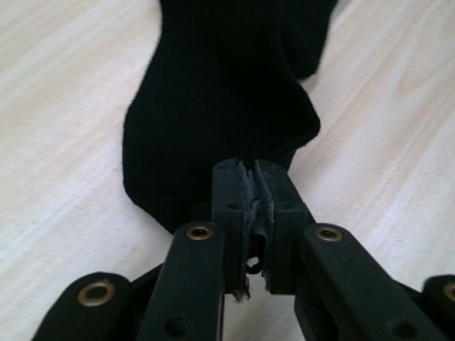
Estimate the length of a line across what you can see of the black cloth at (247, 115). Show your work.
Physical size ≈ 7.6 cm
Edge pixels: (135, 100), (319, 125)
Size in the image = √((319 − 135)² + (125 − 100)²) = 186 px
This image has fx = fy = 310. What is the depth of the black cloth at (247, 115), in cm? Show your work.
Depth = focal length × physical size / size in the image = 310 × 7.6 / 186 = 12.7 cm
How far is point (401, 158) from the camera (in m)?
0.128
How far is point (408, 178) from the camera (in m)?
0.124
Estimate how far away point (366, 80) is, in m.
0.143
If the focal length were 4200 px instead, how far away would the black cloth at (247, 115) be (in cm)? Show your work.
Depth = focal length × physical size / size in the image = 4200 × 7.6 / 186 = 171.6 cm
